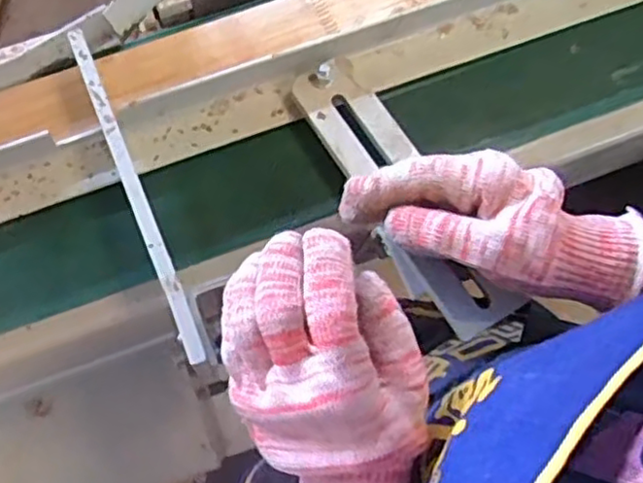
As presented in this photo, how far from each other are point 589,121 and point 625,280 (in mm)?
173

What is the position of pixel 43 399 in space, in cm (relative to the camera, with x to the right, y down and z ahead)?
(-29.0, 16.2, 67.2)

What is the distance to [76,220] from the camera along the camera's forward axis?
0.460 meters

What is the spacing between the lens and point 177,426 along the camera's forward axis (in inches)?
27.10

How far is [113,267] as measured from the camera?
457 millimetres

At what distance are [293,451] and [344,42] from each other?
28.9 centimetres

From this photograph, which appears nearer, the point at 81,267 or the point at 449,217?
the point at 449,217

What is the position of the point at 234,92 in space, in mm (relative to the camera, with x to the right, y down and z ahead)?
(-68, -113, 490)

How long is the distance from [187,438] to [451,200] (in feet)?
1.359

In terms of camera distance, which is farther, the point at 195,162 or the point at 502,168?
the point at 195,162

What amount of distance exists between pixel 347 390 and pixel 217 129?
0.766ft

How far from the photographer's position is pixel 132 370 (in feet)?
2.270

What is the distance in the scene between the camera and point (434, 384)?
19.00 inches

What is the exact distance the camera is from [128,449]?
683 millimetres

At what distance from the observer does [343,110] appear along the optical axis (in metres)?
0.486

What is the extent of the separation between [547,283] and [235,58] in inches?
10.48

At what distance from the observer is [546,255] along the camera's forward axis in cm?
38.6

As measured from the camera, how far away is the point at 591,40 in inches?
21.41

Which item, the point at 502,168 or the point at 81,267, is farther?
the point at 81,267

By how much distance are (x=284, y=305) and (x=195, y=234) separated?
0.166 metres

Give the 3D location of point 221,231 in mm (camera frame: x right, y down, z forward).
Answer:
(-76, -9, 487)
